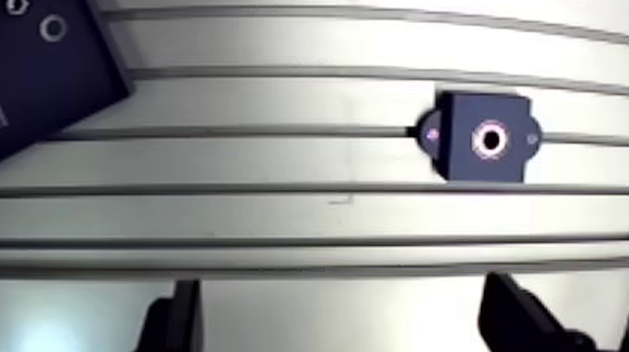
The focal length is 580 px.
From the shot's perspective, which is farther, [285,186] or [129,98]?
[285,186]

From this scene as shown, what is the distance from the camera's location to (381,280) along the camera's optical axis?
519 millimetres

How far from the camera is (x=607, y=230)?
544 mm

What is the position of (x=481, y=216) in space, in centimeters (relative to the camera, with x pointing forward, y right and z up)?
(52.4, 15.6, -3.6)

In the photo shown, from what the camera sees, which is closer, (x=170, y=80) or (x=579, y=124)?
(x=170, y=80)

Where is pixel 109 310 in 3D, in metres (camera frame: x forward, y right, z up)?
(0.494, -0.185, -0.122)

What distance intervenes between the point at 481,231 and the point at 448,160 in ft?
0.29

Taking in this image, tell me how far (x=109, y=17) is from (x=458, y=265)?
383 millimetres

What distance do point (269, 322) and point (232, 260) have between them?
0.222 feet

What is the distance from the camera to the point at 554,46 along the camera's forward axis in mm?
488

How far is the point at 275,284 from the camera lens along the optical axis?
0.51 meters

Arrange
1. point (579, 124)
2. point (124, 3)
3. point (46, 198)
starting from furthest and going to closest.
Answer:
point (579, 124), point (46, 198), point (124, 3)

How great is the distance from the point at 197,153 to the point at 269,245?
104 millimetres

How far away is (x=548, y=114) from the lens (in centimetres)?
50.5

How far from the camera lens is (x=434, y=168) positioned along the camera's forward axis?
0.51 metres

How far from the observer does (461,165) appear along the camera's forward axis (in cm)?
48.1

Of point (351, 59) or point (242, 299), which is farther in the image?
point (242, 299)

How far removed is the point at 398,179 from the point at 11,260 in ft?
1.19

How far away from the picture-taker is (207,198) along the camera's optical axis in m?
0.49

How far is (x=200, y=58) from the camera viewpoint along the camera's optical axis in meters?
0.46

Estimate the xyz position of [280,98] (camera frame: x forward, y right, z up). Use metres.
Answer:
(0.475, -0.027, 0.063)

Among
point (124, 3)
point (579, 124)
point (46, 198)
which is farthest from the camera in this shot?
point (579, 124)

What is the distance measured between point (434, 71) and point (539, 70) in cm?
10.0
